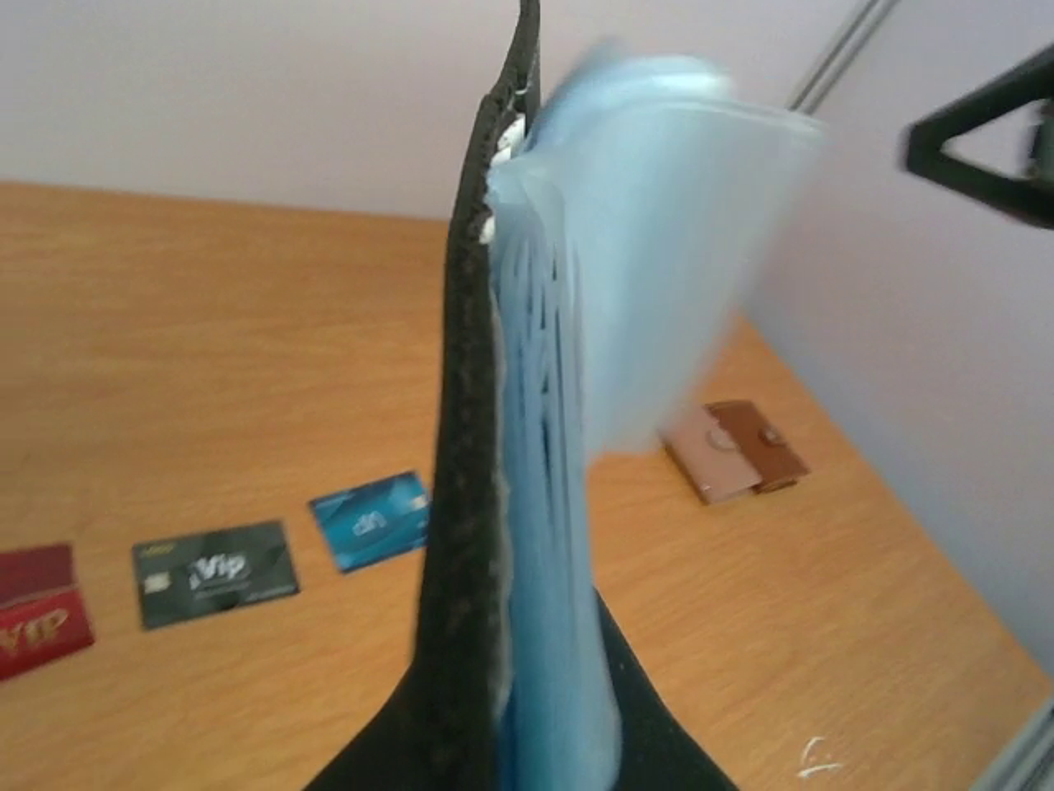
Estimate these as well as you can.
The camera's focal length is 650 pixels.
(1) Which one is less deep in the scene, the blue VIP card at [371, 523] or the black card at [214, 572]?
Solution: The black card, by the look of it.
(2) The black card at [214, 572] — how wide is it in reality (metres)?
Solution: 0.049 m wide.
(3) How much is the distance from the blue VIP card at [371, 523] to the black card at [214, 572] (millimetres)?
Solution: The distance is about 103 mm.
